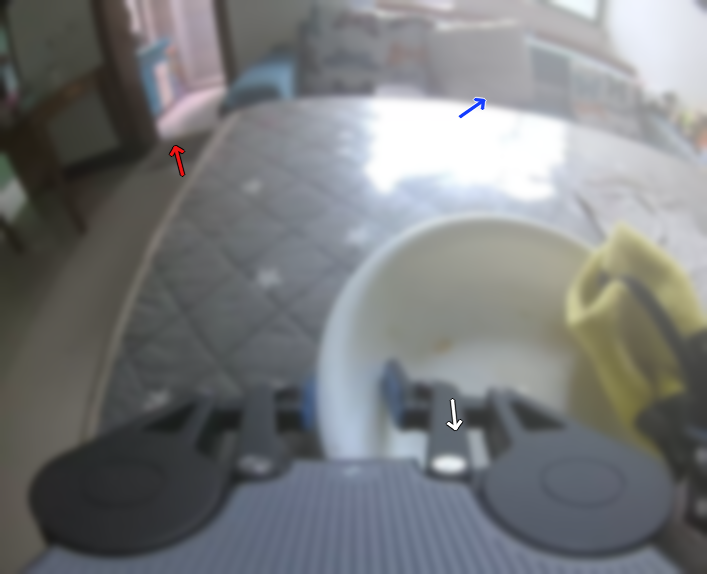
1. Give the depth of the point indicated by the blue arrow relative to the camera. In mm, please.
1346 mm.
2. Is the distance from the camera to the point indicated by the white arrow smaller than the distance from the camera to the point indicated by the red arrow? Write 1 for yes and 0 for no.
1
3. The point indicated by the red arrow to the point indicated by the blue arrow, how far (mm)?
1864 mm.
